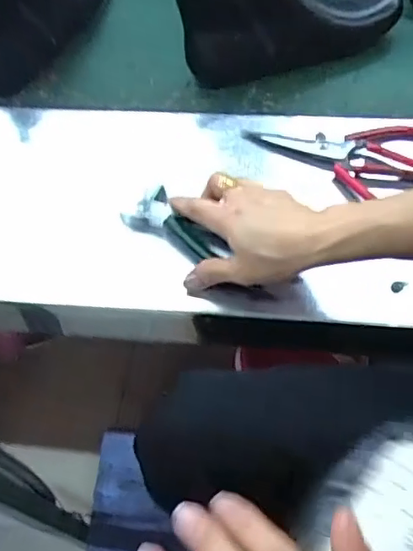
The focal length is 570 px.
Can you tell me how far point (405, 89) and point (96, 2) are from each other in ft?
1.310

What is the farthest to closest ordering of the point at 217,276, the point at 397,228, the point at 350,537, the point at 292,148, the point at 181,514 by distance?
the point at 292,148
the point at 217,276
the point at 397,228
the point at 181,514
the point at 350,537

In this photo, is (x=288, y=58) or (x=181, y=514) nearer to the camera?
(x=181, y=514)

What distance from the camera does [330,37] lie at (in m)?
0.631

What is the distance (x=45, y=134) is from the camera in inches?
24.76

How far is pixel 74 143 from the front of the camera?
0.630 meters

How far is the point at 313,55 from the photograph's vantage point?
0.636 m

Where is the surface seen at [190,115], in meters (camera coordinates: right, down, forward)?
(-0.016, -0.166, 0.591)

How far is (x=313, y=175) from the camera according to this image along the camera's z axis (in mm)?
534

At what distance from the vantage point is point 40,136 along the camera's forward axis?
2.062 feet

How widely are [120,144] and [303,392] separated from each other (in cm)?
35.5

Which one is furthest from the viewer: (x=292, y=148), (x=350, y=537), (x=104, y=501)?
(x=104, y=501)

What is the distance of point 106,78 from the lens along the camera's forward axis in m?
0.668

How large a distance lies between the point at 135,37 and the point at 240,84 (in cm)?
17.6

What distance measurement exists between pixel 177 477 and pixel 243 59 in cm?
44.7

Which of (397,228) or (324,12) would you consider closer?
(397,228)

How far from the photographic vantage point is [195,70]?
0.636 meters

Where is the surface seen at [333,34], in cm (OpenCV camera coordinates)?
(14.1, -26.7, 63.0)

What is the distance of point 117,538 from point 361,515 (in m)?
0.694

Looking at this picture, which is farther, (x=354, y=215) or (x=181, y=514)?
(x=354, y=215)

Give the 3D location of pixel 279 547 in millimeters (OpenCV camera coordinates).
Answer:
(32, 120, 246)

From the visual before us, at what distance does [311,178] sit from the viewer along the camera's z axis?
0.535 meters

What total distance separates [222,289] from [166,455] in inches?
5.85
